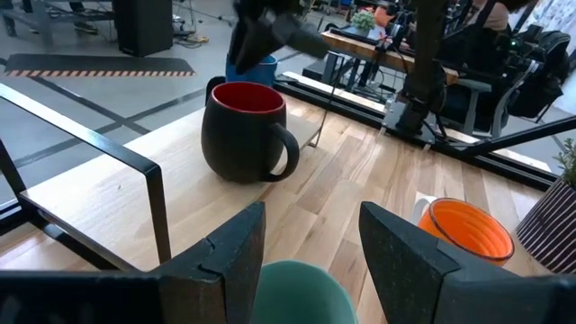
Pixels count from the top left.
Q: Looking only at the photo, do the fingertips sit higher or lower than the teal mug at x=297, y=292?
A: higher
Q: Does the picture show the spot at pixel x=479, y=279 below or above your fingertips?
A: below
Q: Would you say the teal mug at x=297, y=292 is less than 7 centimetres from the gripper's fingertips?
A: no
